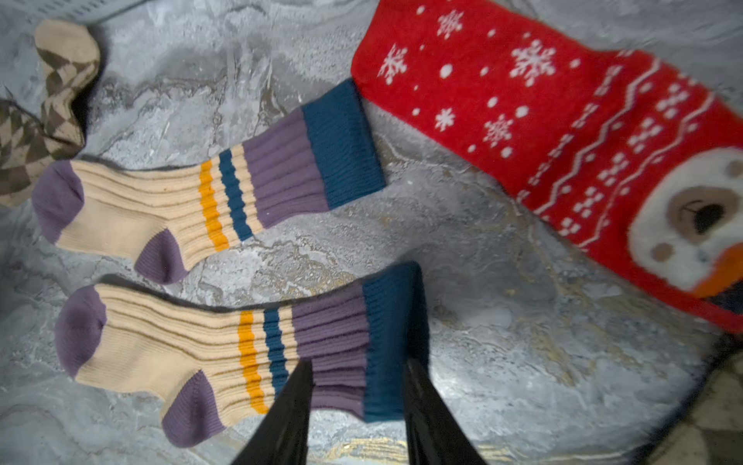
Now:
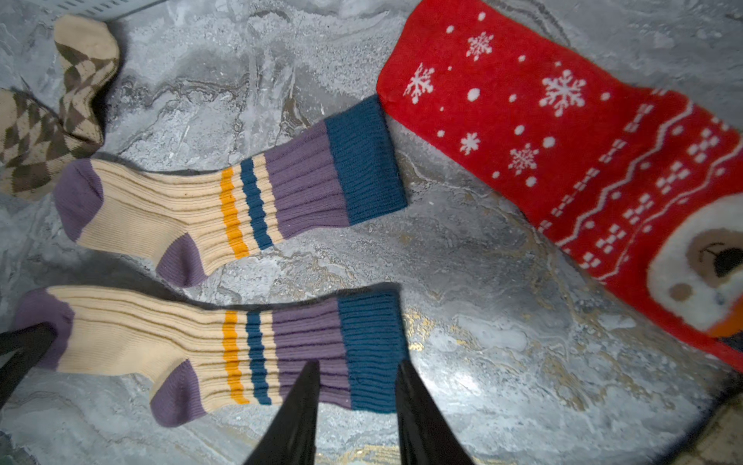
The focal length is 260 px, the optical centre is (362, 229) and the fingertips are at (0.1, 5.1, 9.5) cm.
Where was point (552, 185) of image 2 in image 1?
[527, 154]
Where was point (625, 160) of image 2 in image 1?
[598, 123]
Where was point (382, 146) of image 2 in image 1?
[357, 126]
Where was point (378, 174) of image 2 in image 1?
[354, 155]
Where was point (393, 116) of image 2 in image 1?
[368, 98]
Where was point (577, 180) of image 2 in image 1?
[552, 147]
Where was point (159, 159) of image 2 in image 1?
[140, 157]
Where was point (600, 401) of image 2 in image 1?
[590, 375]
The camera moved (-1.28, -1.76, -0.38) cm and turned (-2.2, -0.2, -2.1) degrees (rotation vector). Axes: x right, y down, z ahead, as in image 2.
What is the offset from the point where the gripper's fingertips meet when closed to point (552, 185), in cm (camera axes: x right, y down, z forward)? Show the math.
Match in image 1: (527, 154)
Lens distortion: small
Without the rotation = (527, 154) rotated by (2.2, 0.2, 2.1) degrees = (533, 149)
Parallax in y = 149 - 185 = -36 px
Pixels from centre = 149 - 229 = -80 px
Depth = (focal length · move down - pixels from centre · move ahead) / parallax = (260 · (-1.76) - (-80) · (-0.38)) / (-36) = (-457.6 - 30.4) / (-36) = -488 / (-36) = 13.6 cm
Right of the camera ≈ 10.0 cm
Down from the camera ≈ -2.1 cm
From the fingertips = (right, down, depth) - fingertips = (10.0, -2.1, 13.6) - (0.1, 5.1, 9.5) = (9.9, -7.2, 4.1) cm
Between the fingers? no
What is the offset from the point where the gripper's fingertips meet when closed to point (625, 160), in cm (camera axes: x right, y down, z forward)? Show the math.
Match in image 1: (598, 123)
Lens distortion: small
Without the rotation = (598, 123) rotated by (2.2, 0.2, 2.1) degrees = (607, 120)
Parallax in y = 120 - 160 = -40 px
Pixels from centre = 120 - 229 = -109 px
Depth = (focal length · move down - pixels from centre · move ahead) / parallax = (260 · (-1.76) - (-109) · (-0.38)) / (-40) = (-457.6 - 41.42) / (-40) = -499.02 / (-40) = 12.5 cm
Right of the camera ≈ 12.7 cm
Down from the camera ≈ -3.1 cm
From the fingertips = (right, down, depth) - fingertips = (12.7, -3.1, 12.5) - (0.1, 5.1, 9.5) = (12.6, -8.2, 3.0) cm
Between the fingers? no
